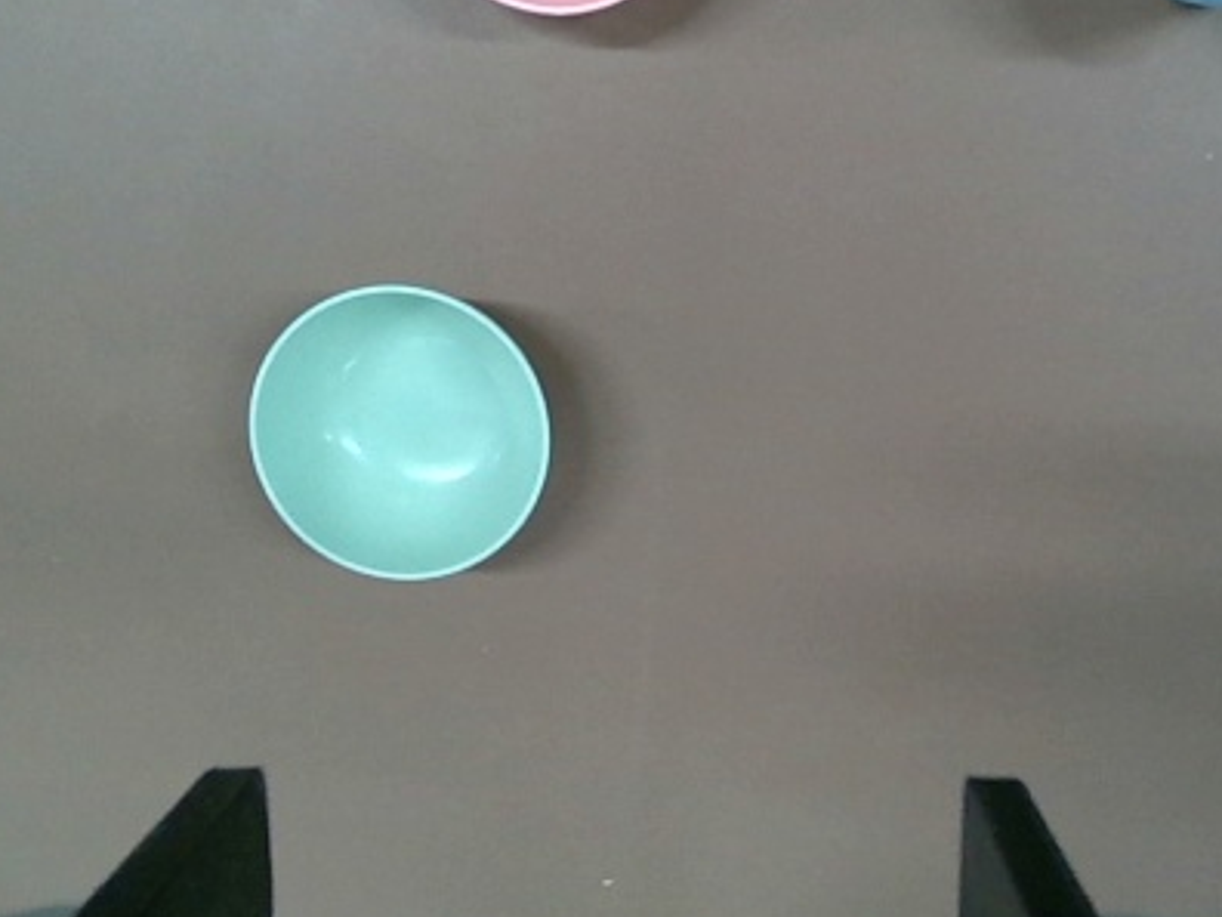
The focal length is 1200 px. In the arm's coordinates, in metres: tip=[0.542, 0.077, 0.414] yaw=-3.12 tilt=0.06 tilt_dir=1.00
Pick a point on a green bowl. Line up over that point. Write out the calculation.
Green bowl: at (399, 409)
Where the gripper would land: (703, 349)
Gap right in the image ~ -0.147 m
Gap up in the image ~ -0.028 m
Image right, in the arm's axes = (cos(yaw), sin(yaw)) = (cos(-3.12), sin(-3.12)) = (-1.000, -0.022)
Image up, in the arm's axes = (-sin(yaw), cos(yaw)) = (0.022, -1.000)
Move = gap right * image right + gap up * image up = -0.147 * (-1.000, -0.022) + (-0.028) * (0.022, -1.000) = (0.146, 0.031) m
Goal = tip + move = (0.542, 0.077) + (0.146, 0.031) = (0.688, 0.108) m
Distance to move = sqrt(0.146**2 + 0.031**2) = 0.149 m
Lined up before the move (within 0.02 m)? 0.149 >= 0.02, so no
